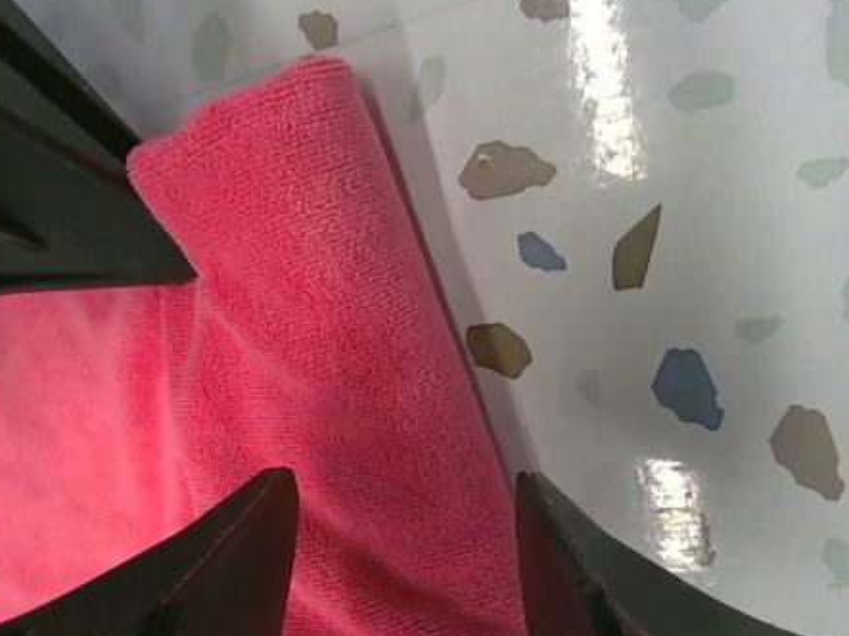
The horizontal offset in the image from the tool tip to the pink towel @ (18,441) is 0.129 m left.
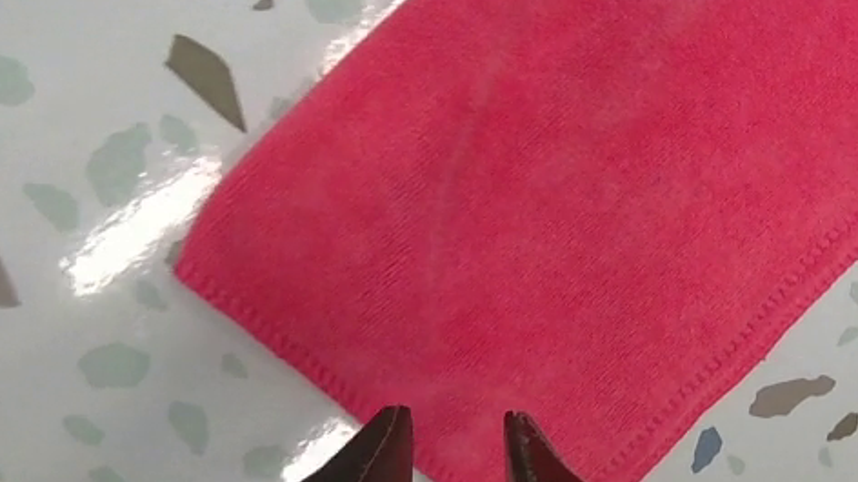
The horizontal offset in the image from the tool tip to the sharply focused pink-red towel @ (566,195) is 0.029 m right.
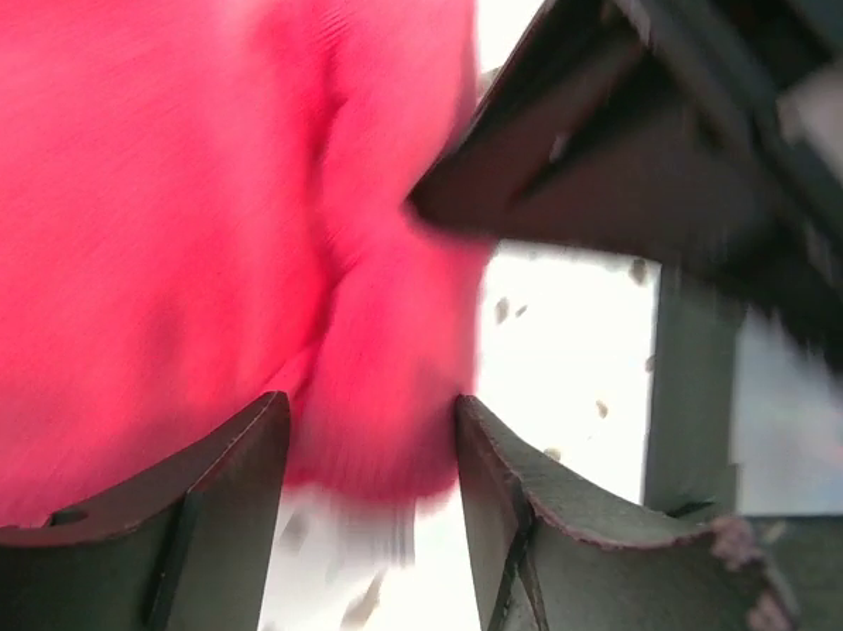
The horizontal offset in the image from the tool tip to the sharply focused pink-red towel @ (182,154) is 0.048 m left.
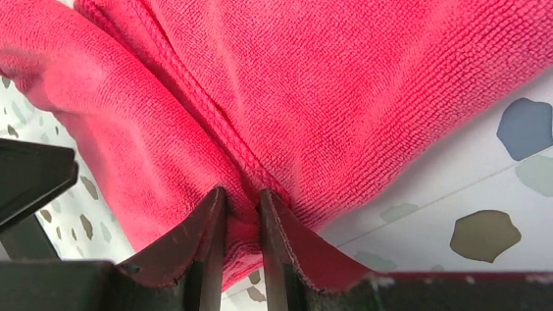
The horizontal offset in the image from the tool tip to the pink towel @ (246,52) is 0.001 m right.
